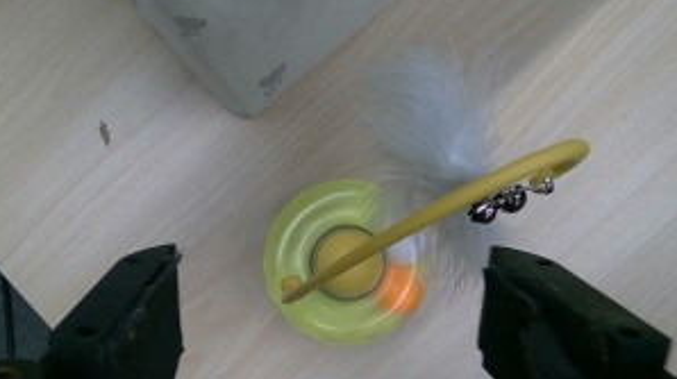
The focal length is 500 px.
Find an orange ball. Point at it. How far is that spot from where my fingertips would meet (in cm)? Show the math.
Where the fingertips would meet: pixel (332, 287), depth ≈ 11.4 cm
Orange ball: pixel (398, 293), depth ≈ 25.3 cm
Forward = object depth - fingertip depth = 25.3 - 11.4 = 13.9 cm
Right of the fingertips ≈ 4.6 cm
Down from the fingertips ≈ 1.3 cm
Distance = sqrt(forward^2 + right^2 + down^2) = sqrt(13.9^2 + 4.6^2 + 1.3^2) = 14.7 cm
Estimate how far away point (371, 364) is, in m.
0.31
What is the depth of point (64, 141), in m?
0.31
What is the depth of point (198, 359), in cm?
31.3
